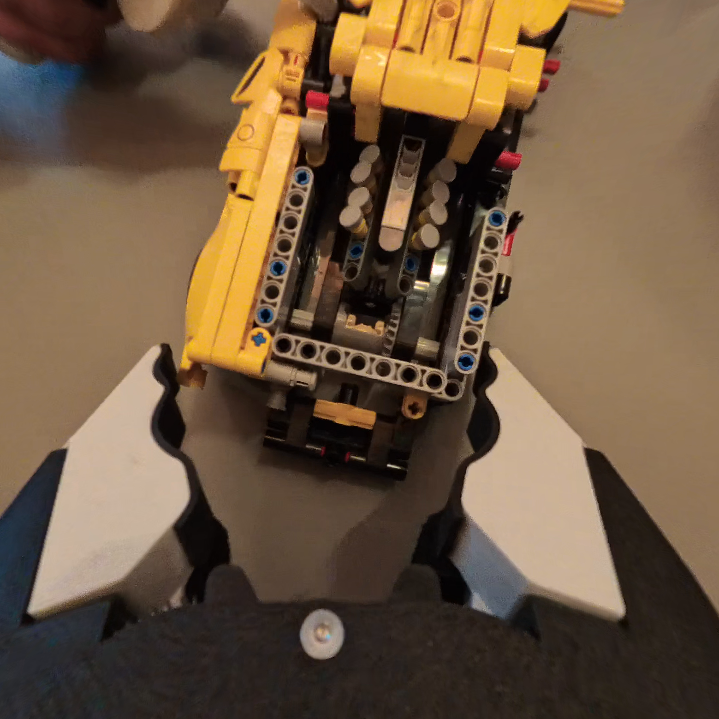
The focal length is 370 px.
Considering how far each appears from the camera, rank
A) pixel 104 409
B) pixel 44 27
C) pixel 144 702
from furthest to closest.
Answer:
pixel 44 27, pixel 104 409, pixel 144 702

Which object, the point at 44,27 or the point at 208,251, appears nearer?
the point at 208,251

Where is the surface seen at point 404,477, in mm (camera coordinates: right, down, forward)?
(16, 45, 140)

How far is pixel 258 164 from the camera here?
0.12 m

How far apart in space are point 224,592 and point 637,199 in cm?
21.1

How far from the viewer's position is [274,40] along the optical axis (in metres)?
0.13

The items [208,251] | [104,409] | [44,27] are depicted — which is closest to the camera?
[104,409]

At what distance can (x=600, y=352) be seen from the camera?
0.537ft

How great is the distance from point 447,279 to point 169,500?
0.365 feet

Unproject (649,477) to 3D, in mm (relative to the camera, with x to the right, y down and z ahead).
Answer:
(114, 47, 155)

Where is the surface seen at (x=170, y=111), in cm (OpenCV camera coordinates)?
(-9.4, -12.2, 18.3)

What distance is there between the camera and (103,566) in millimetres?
56

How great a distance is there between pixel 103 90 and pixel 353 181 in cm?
16.1

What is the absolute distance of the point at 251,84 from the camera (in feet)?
0.42

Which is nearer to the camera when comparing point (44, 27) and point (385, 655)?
point (385, 655)

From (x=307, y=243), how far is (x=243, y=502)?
109 millimetres

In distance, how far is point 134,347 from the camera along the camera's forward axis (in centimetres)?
16.4

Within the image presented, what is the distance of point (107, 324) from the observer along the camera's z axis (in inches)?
6.50

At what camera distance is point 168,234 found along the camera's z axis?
6.78 inches

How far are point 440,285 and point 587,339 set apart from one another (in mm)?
74

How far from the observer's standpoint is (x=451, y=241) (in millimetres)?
138

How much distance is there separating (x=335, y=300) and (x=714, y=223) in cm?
16.6
